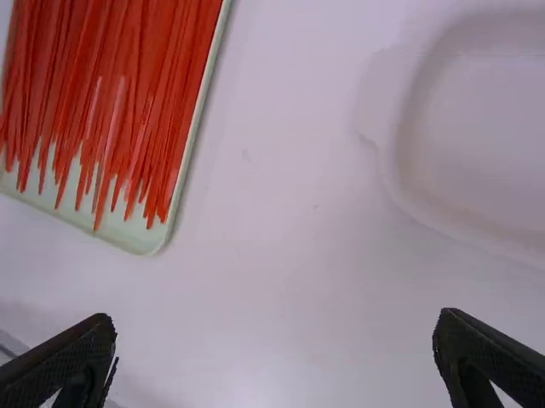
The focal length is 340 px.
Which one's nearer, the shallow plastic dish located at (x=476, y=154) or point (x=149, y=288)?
Between point (x=149, y=288) and the shallow plastic dish located at (x=476, y=154), the nearer to the camera turns out to be the shallow plastic dish located at (x=476, y=154).

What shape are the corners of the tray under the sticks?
Rounded

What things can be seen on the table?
Thin sticks, a tray holding them, and an empty pale dish

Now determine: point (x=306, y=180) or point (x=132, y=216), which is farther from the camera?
Comparing point (x=132, y=216) and point (x=306, y=180), the more distant object is point (x=132, y=216).

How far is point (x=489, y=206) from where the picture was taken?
The distance between the lens and point (x=489, y=206) is 8.9 in.

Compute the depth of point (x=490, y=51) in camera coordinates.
Point (x=490, y=51) sits 8.8 in from the camera.

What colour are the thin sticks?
Red-orange

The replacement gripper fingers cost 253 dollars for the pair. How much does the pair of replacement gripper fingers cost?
The pair of replacement gripper fingers costs 253 dollars.

